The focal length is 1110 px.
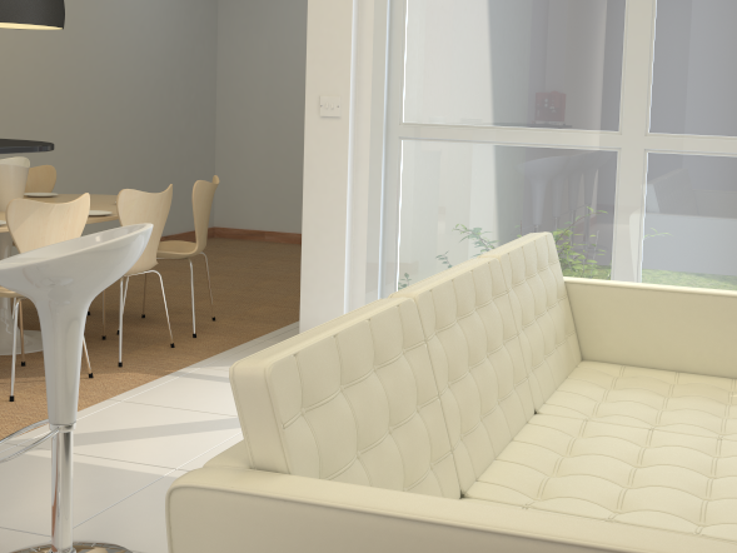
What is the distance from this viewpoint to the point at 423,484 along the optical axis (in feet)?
8.10

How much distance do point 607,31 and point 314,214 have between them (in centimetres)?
180

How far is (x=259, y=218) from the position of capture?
10.8 meters

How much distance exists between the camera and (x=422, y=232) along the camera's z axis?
5.90m

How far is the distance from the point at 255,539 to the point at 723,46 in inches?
163

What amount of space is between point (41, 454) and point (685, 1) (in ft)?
11.6

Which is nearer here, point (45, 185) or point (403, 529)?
point (403, 529)

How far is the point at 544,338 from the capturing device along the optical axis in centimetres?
368

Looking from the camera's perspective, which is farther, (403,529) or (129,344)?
(129,344)

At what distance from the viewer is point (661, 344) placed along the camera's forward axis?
400 cm

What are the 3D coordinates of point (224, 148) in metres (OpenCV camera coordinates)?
(-1.39, -1.25, 10.81)

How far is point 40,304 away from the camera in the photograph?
10.1ft

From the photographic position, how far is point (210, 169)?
1080 centimetres

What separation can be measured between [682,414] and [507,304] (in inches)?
26.2

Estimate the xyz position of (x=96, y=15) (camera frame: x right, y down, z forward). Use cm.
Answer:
(-215, -208, 889)

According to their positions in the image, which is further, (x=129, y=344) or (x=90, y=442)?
(x=129, y=344)

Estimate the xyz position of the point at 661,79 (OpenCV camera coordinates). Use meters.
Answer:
(1.44, -0.97, 5.33)

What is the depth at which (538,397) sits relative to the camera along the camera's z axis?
3459 mm

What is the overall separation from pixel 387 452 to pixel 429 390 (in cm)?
32

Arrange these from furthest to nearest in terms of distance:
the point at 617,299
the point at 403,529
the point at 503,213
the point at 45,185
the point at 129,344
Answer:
the point at 45,185, the point at 129,344, the point at 503,213, the point at 617,299, the point at 403,529

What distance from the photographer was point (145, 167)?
975 cm

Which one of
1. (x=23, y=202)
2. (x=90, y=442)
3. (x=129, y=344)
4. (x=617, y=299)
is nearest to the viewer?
(x=617, y=299)

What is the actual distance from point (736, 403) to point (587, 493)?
1.16m
